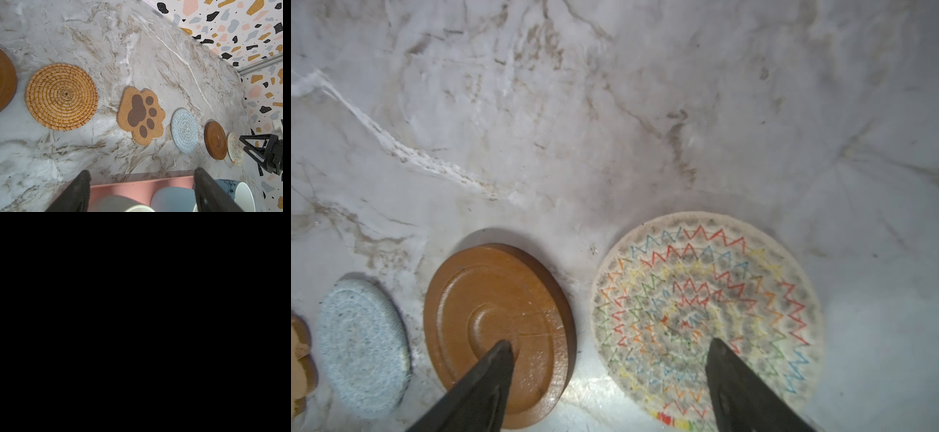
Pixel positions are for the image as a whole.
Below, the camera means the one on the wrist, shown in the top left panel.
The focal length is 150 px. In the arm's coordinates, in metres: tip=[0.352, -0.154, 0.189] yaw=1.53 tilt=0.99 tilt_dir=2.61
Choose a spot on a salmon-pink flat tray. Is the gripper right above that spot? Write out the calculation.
Salmon-pink flat tray: pixel (139, 189)
Spot straight below the gripper: (73, 166)
Offset right in the image ≈ 0.122 m
Offset up in the image ≈ -0.043 m
Image right, in the arm's axes = (cos(yaw), sin(yaw)) = (cos(1.53), sin(1.53)) = (0.041, 0.999)
Image up, in the arm's axes = (-sin(yaw), cos(yaw)) = (-0.999, 0.041)
Move = offset right × image right + offset up × image up = 0.122 × (0.041, 0.999) + (-0.043) × (-0.999, 0.041) = (0.048, 0.120) m
New position = tip + move = (0.352, -0.154) + (0.048, 0.120) = (0.400, -0.034) m
Distance to move = √(0.048² + 0.120²) = 0.129 m
Lined up (within 0.02 m)? 0.129 ≥ 0.02, so no
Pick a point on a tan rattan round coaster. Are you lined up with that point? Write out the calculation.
Tan rattan round coaster: pixel (61, 96)
Spot straight below the gripper: (73, 166)
Offset right in the image ≈ -0.034 m
Offset up in the image ≈ 0.099 m
Image right, in the arm's axes = (cos(yaw), sin(yaw)) = (cos(1.53), sin(1.53)) = (0.041, 0.999)
Image up, in the arm's axes = (-sin(yaw), cos(yaw)) = (-0.999, 0.041)
Move = offset right × image right + offset up × image up = -0.034 × (0.041, 0.999) + 0.099 × (-0.999, 0.041) = (-0.100, -0.030) m
New position = tip + move = (0.352, -0.154) + (-0.100, -0.030) = (0.252, -0.184) m
Distance to move = √((-0.100)² + (-0.030)²) = 0.104 m
Lined up (within 0.02 m)? 0.104 ≥ 0.02, so no
